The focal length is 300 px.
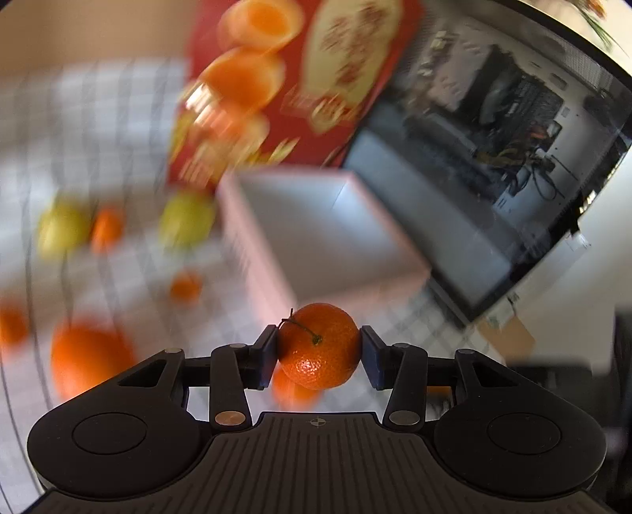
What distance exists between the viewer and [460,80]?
0.300m

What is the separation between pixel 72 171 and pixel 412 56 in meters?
0.540

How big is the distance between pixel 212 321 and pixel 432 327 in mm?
273

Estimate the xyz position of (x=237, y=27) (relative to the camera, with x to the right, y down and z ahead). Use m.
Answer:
(-0.080, -0.237, 0.224)

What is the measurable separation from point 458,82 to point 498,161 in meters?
0.136

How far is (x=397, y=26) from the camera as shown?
0.933ft

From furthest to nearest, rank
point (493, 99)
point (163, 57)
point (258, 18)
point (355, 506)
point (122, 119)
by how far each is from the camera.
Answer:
point (493, 99) > point (122, 119) > point (163, 57) > point (258, 18) > point (355, 506)

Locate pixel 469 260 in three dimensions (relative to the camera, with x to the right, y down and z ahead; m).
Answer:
(0.204, 0.000, 0.357)

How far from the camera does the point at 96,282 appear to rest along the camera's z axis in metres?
0.235

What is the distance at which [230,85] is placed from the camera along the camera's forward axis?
0.886 feet

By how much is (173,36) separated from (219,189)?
0.696 ft

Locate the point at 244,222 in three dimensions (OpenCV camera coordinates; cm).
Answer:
(-7.1, -3.8, 28.6)

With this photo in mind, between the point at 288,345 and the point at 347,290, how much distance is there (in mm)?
232

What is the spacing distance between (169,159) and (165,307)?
211 mm

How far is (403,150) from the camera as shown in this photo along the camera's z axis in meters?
0.440

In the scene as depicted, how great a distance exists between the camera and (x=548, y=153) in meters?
0.335

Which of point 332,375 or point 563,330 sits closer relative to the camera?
point 332,375

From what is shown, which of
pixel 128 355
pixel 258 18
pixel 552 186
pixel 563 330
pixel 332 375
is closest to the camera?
pixel 332 375

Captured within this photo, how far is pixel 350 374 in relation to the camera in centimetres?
12.8

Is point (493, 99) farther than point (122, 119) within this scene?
Yes

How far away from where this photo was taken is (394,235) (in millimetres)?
380

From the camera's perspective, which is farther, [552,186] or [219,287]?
[552,186]

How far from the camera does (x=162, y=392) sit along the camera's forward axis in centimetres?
6.5
